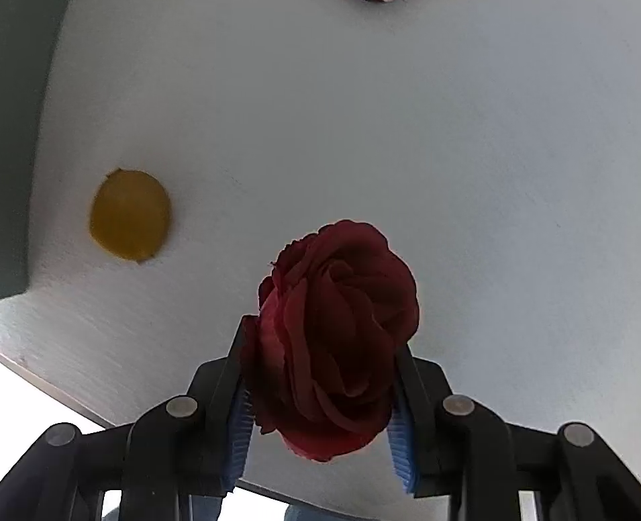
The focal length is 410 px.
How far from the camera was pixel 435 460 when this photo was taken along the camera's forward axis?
68 mm

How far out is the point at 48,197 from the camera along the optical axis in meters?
0.21

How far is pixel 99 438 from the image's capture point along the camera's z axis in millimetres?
69

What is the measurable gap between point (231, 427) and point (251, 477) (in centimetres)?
20.0

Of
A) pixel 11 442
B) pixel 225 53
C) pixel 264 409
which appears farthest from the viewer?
pixel 11 442

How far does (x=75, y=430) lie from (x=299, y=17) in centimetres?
23.3

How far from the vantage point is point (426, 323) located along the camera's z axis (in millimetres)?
239

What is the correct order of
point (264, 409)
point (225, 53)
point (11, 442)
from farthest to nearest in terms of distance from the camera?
point (11, 442) → point (225, 53) → point (264, 409)

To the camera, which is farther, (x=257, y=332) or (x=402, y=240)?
(x=402, y=240)

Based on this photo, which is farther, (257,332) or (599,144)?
(599,144)

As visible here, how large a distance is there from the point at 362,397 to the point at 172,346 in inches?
6.54

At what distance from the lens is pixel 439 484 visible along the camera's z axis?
0.220ft

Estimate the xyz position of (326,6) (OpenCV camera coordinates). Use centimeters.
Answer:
(0.4, -15.2, 21.4)

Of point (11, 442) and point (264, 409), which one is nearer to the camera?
point (264, 409)

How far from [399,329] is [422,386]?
1.7 cm

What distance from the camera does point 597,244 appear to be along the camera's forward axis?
24.9cm

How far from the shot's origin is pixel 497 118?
0.23 meters

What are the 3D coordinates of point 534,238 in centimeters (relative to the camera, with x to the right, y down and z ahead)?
(13.9, -1.2, 24.2)

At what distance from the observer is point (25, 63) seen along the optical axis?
0.18m

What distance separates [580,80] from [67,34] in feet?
1.19

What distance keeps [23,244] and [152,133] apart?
4.39 inches

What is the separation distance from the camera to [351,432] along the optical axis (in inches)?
3.65

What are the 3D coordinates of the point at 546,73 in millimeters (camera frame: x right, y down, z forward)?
(158, -126, 233)
